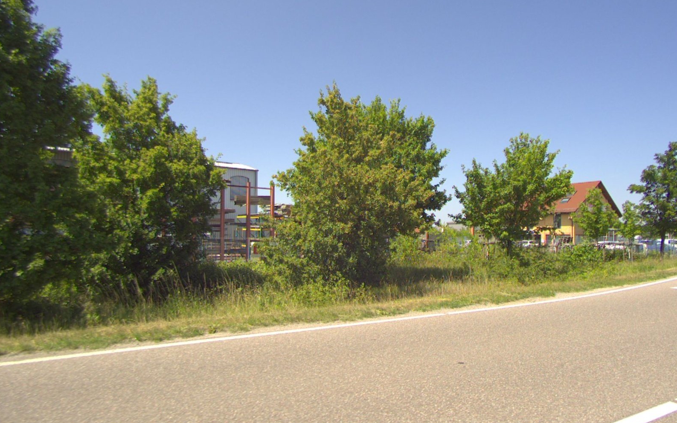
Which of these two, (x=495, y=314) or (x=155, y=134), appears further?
(x=155, y=134)

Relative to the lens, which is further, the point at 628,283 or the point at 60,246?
the point at 628,283

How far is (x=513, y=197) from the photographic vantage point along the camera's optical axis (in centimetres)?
1891

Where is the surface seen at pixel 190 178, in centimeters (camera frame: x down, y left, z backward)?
(-104, 489, -1381)

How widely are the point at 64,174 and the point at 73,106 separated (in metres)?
1.10

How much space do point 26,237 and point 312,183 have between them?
28.0 feet

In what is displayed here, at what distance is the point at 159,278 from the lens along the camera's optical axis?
1334cm

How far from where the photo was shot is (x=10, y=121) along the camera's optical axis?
6.61m

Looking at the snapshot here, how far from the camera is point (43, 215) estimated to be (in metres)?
6.90

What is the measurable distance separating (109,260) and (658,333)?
13.4m

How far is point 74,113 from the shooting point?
7189 mm

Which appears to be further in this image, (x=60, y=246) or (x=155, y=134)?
(x=155, y=134)

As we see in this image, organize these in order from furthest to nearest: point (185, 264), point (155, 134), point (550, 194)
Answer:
point (550, 194), point (155, 134), point (185, 264)

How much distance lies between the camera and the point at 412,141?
1906cm

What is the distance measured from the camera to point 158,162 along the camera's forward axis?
13118 mm

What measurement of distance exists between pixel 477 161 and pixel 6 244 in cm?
1885

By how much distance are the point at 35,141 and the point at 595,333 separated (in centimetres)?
933

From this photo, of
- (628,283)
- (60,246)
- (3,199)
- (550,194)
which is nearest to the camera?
(3,199)

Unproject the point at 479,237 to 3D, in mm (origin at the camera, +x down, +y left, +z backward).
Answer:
(1976, -10852, -32512)

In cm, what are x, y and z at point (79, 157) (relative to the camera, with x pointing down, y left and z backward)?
(-159, 805, -1301)

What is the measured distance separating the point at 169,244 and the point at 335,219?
19.1 feet

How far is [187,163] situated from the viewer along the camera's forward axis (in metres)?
13.9

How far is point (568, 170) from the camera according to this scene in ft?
61.3
